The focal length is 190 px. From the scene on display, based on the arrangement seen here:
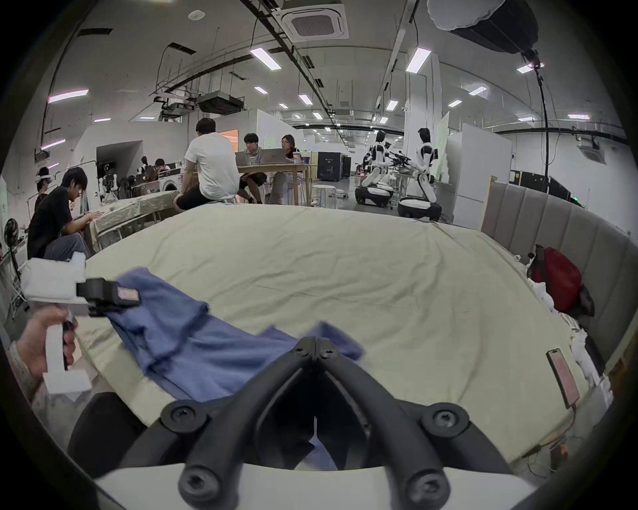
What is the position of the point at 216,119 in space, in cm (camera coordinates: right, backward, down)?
(-414.6, -561.8, -552.0)

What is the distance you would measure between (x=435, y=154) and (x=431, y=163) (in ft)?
1.323

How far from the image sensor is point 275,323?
30.5 cm

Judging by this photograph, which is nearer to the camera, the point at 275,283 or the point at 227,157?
the point at 275,283

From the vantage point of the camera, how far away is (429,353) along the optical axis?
246mm

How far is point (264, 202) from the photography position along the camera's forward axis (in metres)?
2.784

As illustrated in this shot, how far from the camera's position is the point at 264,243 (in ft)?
1.980

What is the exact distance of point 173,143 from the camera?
490.1cm

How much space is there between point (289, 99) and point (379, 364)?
28.502 ft

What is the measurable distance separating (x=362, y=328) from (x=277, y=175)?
2.484 m

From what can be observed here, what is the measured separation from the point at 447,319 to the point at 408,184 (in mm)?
3640

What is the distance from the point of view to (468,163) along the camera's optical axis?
2.088 metres

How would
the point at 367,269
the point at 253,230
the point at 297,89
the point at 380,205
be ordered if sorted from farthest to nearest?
the point at 297,89 → the point at 380,205 → the point at 253,230 → the point at 367,269

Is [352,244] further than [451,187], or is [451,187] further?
[451,187]

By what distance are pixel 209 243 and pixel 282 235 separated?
0.885ft

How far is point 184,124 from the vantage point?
500.5cm

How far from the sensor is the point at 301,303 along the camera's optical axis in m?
0.356

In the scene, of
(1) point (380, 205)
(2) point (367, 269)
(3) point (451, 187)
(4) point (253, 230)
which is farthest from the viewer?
(1) point (380, 205)

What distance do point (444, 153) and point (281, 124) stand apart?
6.740m

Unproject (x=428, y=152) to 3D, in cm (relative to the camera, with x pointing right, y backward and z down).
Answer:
(158.3, -218.8, -149.0)

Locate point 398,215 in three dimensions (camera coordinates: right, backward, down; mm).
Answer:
(1386, -3051, -693)

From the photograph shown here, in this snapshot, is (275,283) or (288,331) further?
(275,283)

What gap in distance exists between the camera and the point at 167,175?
2018mm
